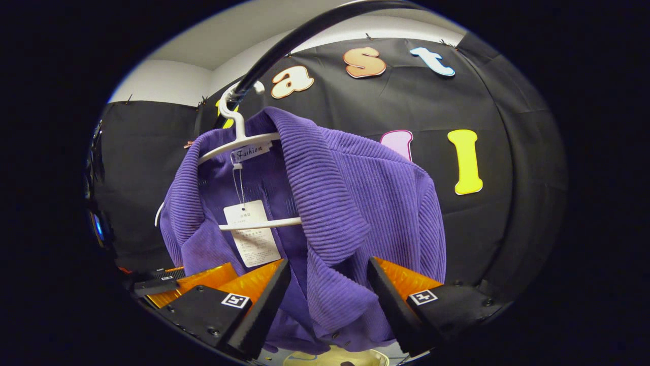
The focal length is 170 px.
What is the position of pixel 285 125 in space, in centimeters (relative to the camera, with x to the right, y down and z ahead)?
(-3.1, -5.3, 11.4)

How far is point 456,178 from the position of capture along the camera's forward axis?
0.456m

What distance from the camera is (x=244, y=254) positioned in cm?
16.0

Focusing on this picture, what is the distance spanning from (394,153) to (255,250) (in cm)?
19.1

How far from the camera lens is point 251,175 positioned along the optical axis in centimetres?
16.3

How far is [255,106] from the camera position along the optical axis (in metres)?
0.678

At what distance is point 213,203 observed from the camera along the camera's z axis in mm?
158

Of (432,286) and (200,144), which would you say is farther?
(200,144)

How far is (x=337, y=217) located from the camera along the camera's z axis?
0.339ft

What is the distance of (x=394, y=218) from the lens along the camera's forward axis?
0.123m

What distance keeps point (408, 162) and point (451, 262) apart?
2.206 feet

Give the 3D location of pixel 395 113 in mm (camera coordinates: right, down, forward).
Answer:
(269, -322, 525)

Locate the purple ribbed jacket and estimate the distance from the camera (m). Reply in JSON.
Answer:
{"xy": [345, 203], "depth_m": 0.106}

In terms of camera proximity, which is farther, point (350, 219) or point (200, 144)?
point (200, 144)

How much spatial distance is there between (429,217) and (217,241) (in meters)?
0.211

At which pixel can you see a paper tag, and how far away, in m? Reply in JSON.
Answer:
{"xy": [252, 233], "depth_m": 0.165}

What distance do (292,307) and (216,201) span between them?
194 mm

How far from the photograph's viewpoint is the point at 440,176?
1.568 ft

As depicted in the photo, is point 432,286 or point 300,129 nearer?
point 432,286
